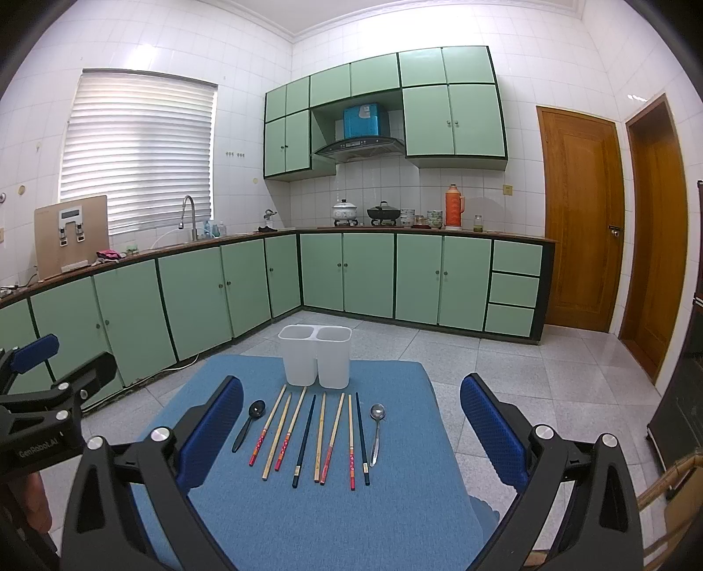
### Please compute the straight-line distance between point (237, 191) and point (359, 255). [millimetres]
1353 mm

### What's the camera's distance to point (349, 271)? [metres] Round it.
2.27 m

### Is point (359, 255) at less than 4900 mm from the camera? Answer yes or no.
Yes

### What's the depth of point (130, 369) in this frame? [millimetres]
1142 mm

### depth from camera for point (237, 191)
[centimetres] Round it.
229 cm

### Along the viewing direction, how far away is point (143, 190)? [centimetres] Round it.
146 cm

